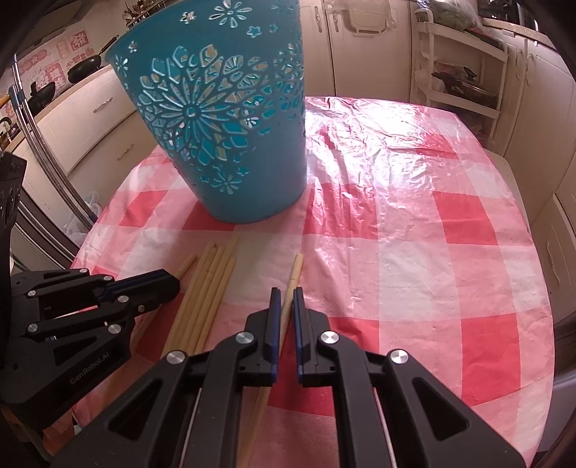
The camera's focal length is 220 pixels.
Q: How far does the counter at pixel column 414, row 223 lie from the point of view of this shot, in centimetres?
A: 14.7 cm
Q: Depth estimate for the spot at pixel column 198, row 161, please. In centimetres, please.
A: 12.1 cm
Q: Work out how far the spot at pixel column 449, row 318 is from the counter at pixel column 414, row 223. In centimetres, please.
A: 7.5 cm
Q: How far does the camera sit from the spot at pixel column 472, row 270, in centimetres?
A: 11.4 cm
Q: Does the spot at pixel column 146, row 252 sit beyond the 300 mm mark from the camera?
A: no
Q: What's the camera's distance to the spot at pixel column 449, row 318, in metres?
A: 0.101 m
